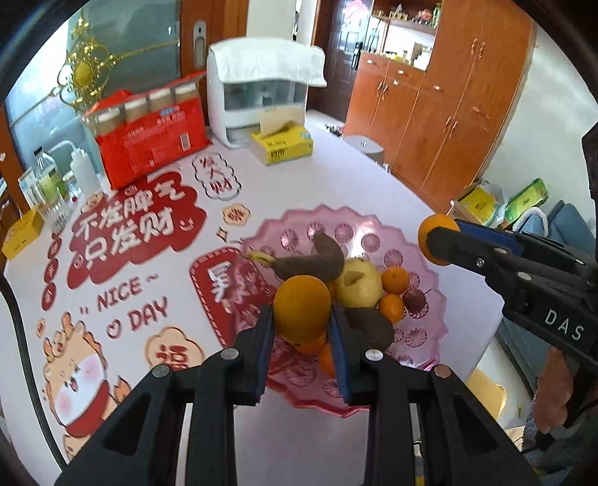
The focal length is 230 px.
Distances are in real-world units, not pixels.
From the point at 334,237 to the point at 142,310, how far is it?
30.8cm

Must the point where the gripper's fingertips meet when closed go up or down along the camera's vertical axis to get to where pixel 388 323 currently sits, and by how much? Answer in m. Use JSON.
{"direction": "down", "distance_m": 0.046}

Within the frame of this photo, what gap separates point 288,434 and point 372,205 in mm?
434

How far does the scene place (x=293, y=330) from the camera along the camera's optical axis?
106 mm

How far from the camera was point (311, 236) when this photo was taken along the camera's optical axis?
0.333 m

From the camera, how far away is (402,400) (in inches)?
2.08

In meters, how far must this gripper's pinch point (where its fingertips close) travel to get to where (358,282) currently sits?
0.161

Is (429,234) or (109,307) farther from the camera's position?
(109,307)

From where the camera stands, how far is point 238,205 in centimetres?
41.8

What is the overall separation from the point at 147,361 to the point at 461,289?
0.527 meters

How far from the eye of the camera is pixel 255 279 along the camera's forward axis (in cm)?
27.6

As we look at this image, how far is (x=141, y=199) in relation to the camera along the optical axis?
0.408 meters

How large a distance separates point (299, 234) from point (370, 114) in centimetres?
201.6

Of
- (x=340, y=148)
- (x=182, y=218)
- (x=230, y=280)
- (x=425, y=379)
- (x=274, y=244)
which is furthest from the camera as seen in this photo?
(x=340, y=148)

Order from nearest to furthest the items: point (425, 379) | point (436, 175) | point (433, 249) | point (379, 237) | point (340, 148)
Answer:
point (425, 379), point (433, 249), point (379, 237), point (340, 148), point (436, 175)

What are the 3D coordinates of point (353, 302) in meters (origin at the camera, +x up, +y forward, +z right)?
(-0.059, 0.270, 0.068)

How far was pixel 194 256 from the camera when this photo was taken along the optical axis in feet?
1.110

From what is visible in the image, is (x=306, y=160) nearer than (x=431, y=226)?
No

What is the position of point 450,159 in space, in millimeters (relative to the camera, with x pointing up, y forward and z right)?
(701, 1332, 1137)

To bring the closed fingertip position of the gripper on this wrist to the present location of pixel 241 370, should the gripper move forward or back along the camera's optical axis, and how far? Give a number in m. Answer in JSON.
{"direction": "back", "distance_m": 0.058}

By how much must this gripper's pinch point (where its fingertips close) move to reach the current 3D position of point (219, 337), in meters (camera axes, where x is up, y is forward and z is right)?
(-0.073, 0.137, -0.099)

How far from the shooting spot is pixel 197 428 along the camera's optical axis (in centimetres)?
4.3

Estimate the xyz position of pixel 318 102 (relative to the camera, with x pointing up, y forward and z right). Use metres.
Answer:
(2.183, 2.794, 0.303)

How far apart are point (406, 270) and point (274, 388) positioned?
0.223 metres

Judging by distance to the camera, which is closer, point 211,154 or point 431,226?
point 431,226

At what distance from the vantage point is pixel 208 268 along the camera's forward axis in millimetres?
328

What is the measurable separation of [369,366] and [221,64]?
54.5cm
